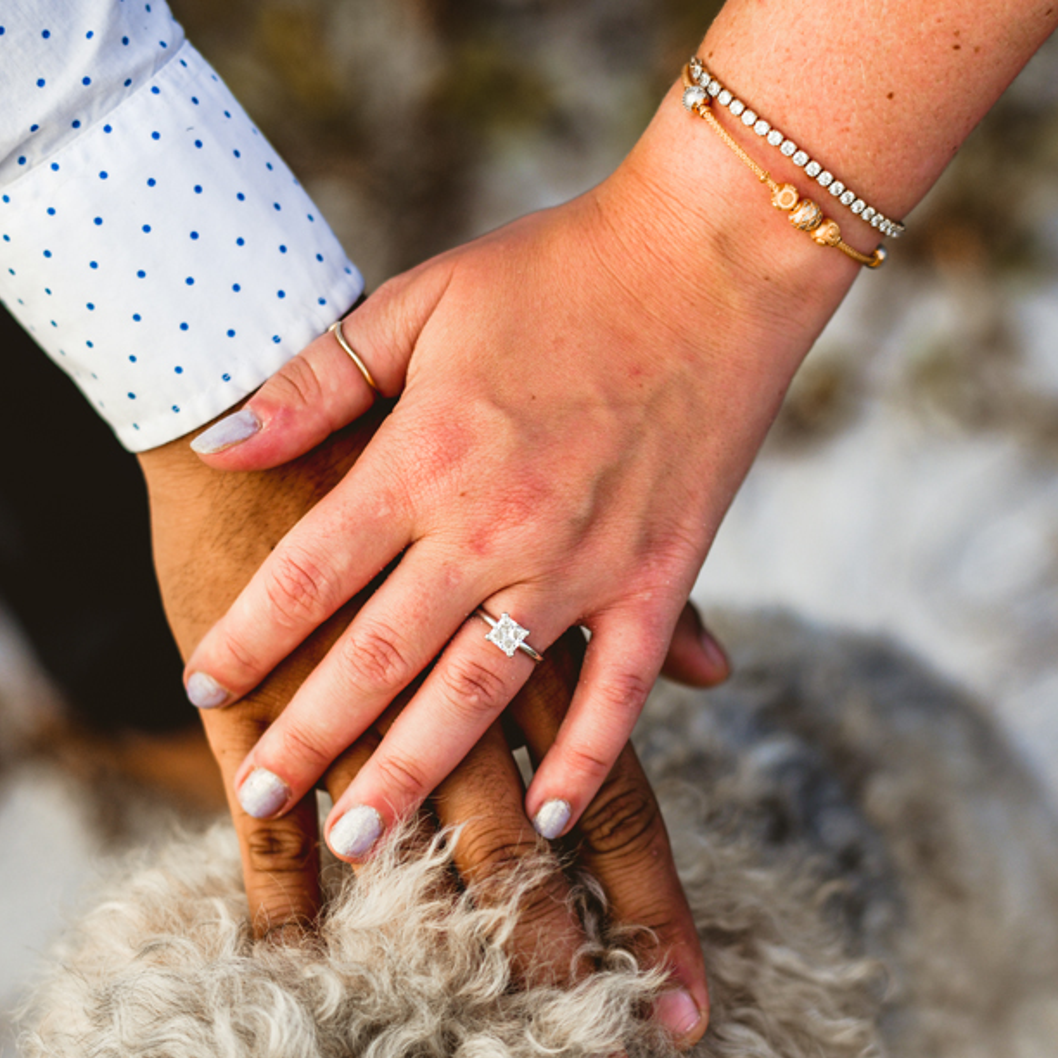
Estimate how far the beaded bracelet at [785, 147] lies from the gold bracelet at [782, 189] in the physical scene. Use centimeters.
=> The direct distance between the gold bracelet at [782, 189] and the beaded bracelet at [785, 147] works out to 0.9 centimeters.
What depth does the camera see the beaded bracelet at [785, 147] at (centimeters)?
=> The camera sees the beaded bracelet at [785, 147] at a depth of 38.6 centimeters.
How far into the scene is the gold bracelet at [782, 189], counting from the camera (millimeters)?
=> The z-distance from the camera to the gold bracelet at [782, 189] is 387 millimeters.
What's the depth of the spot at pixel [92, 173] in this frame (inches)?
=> The spot at pixel [92, 173] is at a depth of 15.1 inches.
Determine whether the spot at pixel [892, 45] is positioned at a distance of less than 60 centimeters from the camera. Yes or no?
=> yes
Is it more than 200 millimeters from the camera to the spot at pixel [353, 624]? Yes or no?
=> yes
